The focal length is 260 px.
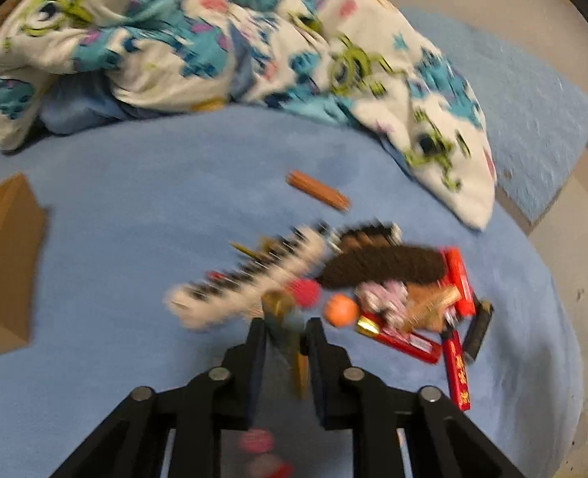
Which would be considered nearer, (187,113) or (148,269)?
(148,269)

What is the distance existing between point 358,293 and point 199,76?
45.0 cm

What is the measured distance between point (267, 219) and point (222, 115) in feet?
0.953

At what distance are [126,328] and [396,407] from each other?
19.1cm

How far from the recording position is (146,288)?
0.186 meters

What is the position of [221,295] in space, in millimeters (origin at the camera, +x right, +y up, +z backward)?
(-51, -39, -171)

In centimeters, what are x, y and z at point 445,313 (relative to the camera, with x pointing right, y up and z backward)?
(14.5, -6.8, -20.6)

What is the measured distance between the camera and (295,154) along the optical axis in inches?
14.06

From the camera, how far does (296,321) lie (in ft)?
0.363

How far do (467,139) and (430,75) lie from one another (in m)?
0.254

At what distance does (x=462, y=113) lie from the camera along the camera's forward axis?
38.7cm

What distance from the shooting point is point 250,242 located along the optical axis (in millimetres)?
236

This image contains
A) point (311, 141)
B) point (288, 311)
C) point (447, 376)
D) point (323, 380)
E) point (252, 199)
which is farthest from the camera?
point (311, 141)

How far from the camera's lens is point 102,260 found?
0.194 meters

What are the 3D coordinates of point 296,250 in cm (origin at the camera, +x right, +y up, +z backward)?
(0.2, -0.9, -19.7)

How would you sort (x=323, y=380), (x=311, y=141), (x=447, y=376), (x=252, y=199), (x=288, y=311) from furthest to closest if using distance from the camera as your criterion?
(x=311, y=141)
(x=252, y=199)
(x=447, y=376)
(x=288, y=311)
(x=323, y=380)

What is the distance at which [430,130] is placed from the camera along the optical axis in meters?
0.350

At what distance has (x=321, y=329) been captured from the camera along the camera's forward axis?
107mm

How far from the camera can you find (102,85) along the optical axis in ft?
1.068

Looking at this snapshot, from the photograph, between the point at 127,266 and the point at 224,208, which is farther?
the point at 224,208

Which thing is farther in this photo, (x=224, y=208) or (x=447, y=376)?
(x=224, y=208)

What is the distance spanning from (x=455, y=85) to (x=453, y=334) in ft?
1.925

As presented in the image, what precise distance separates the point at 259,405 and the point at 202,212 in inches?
7.50
